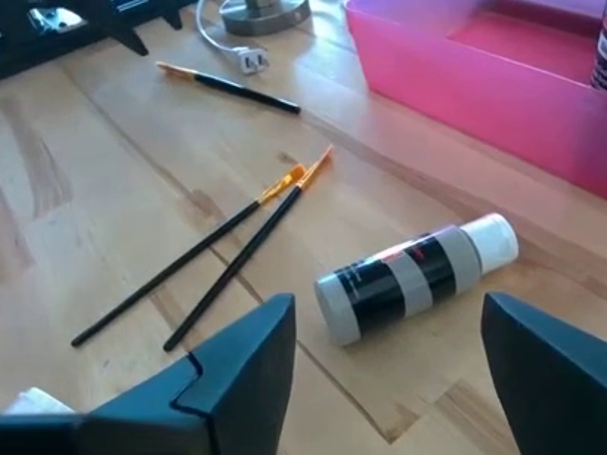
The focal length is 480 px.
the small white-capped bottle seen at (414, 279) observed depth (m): 0.218
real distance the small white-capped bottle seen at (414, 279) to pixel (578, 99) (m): 0.130
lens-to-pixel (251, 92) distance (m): 0.421
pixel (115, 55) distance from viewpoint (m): 0.550
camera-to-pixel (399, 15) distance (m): 0.396
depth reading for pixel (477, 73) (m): 0.283
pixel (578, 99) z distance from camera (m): 0.236
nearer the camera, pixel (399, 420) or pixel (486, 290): pixel (399, 420)
